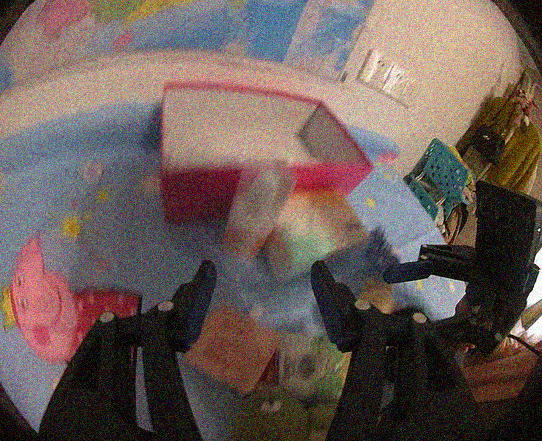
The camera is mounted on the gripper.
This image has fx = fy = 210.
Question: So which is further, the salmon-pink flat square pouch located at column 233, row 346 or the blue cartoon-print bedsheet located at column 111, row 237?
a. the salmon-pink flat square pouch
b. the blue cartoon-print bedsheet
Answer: b

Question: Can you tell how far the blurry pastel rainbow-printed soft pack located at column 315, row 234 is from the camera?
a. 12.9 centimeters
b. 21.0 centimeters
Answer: b

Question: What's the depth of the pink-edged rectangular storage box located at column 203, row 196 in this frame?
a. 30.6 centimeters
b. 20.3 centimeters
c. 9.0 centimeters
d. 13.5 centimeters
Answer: b

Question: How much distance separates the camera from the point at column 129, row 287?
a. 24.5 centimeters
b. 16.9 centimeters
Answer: b

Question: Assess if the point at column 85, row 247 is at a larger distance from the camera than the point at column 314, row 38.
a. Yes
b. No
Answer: b

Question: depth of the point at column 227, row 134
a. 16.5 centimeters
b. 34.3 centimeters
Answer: b

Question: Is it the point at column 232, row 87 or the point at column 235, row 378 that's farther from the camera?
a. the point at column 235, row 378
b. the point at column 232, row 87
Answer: b

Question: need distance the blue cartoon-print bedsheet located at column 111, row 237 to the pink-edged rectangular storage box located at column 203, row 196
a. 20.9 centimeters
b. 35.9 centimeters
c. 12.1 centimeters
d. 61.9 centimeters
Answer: c

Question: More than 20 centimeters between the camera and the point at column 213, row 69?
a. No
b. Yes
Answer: b

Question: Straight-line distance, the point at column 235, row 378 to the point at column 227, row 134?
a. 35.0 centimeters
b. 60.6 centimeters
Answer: a

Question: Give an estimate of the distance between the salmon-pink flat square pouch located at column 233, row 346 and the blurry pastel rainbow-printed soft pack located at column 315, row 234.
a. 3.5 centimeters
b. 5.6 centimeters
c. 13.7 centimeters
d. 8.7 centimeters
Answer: c

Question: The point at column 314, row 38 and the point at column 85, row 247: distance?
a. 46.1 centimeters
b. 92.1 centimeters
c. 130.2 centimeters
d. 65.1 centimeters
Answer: a

